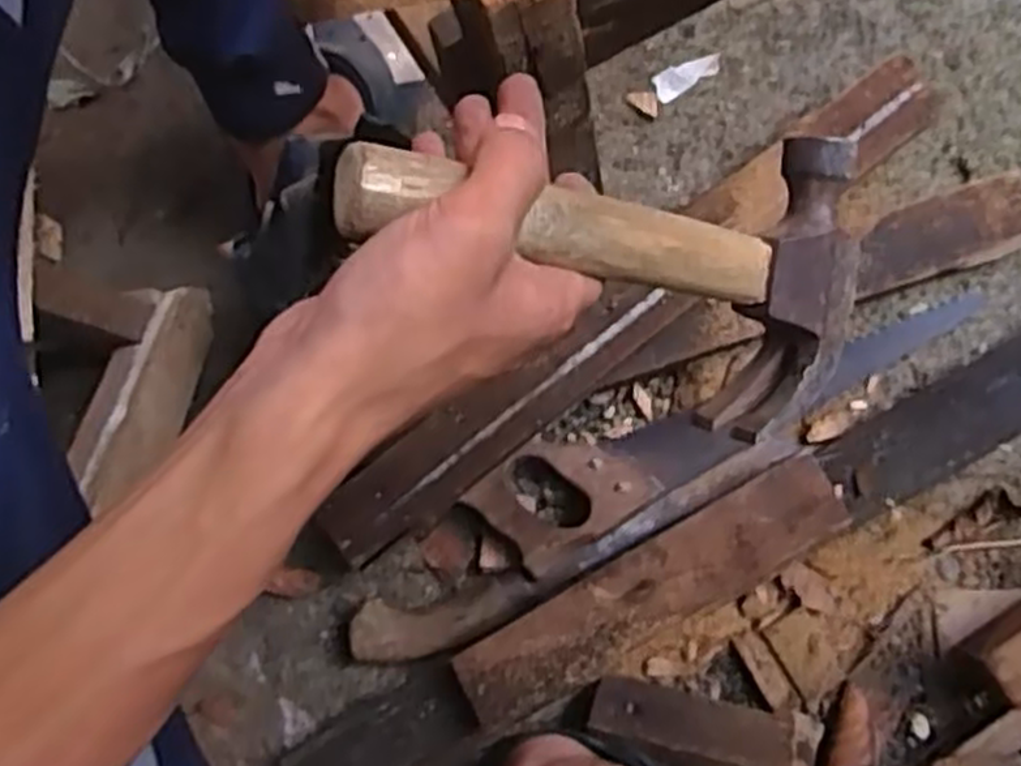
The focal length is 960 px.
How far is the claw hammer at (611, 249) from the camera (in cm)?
34.4
